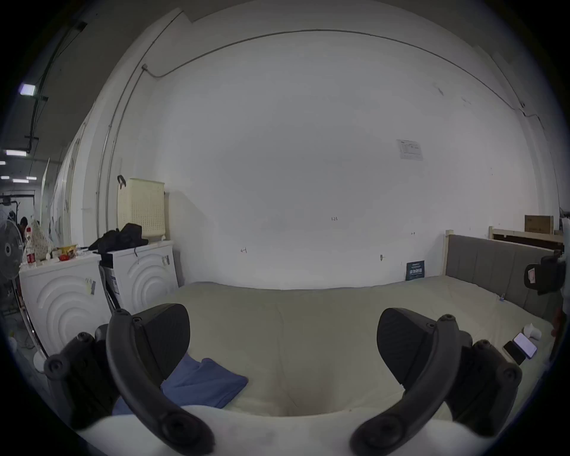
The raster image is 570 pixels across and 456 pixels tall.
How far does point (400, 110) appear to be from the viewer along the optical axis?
95.6 centimetres

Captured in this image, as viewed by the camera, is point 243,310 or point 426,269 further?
point 426,269

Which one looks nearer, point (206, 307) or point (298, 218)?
point (206, 307)

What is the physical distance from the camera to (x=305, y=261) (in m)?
1.115

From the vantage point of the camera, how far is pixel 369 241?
41.50 inches

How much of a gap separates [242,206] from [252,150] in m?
0.420

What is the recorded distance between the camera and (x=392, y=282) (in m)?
1.033

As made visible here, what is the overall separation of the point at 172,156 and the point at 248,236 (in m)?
1.077

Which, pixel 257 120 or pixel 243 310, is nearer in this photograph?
pixel 243 310

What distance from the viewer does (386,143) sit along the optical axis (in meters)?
1.000

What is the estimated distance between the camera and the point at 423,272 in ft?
3.219

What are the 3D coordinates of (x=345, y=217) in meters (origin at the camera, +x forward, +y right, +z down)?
(1.070, 0.399, -0.073)

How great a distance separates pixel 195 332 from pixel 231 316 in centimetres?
20.1

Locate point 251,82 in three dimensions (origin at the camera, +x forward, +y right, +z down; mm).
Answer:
(1103, -306, -1303)

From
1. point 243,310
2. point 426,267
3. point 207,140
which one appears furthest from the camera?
point 207,140

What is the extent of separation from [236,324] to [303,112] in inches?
55.22

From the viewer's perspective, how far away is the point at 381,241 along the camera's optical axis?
104.2 centimetres

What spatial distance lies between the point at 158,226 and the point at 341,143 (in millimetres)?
1542

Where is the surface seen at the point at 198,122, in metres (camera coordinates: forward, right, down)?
(1.190, -0.787, -0.962)

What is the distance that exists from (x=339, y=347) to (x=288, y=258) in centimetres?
70.6

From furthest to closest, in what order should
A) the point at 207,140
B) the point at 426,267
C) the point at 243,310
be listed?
1. the point at 207,140
2. the point at 426,267
3. the point at 243,310

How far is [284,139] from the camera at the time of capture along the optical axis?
109.4cm

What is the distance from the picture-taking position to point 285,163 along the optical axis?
3.618 feet
